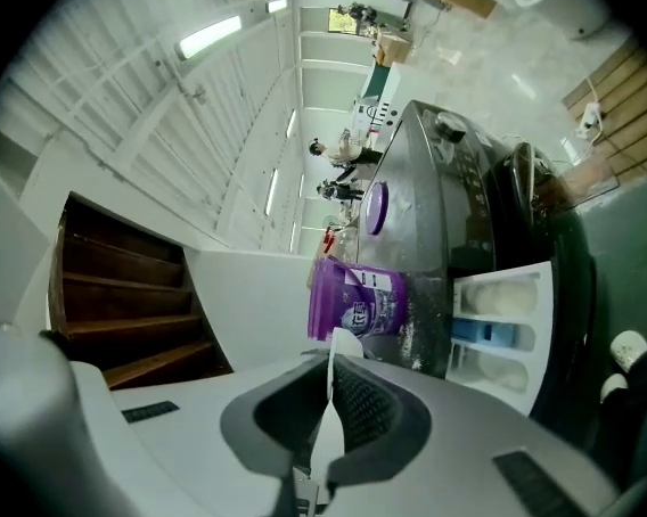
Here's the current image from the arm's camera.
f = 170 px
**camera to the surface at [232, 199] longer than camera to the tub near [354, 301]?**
Yes

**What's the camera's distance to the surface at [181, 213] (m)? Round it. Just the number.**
1.3

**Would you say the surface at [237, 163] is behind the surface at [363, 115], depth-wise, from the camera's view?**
No

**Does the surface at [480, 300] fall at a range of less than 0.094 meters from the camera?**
No

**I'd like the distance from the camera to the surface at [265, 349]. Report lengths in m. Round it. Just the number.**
1.4

